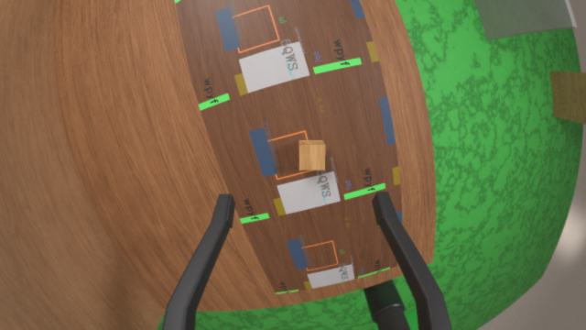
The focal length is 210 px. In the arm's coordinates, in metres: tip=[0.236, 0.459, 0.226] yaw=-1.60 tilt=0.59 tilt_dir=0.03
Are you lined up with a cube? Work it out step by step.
Cube: at (311, 155)
Spot straight below the gripper: (301, 148)
Offset right in the image ≈ 0.013 m
Offset up in the image ≈ -0.009 m
Image right, in the arm's axes = (cos(yaw), sin(yaw)) = (cos(-1.60), sin(-1.60)) = (-0.029, -1.000)
Image up, in the arm's axes = (-sin(yaw), cos(yaw)) = (1.000, -0.029)
Move = offset right × image right + offset up × image up = 0.013 × (-0.029, -1.000) + (-0.009) × (1.000, -0.029) = (-0.009, -0.013) m
Target = tip + move = (0.236, 0.459) + (-0.009, -0.013) = (0.227, 0.446) m
Distance to move = √((-0.009)² + (-0.013)²) = 0.016 m
Lined up (within 0.02 m)? 0.016 < 0.02, so yes
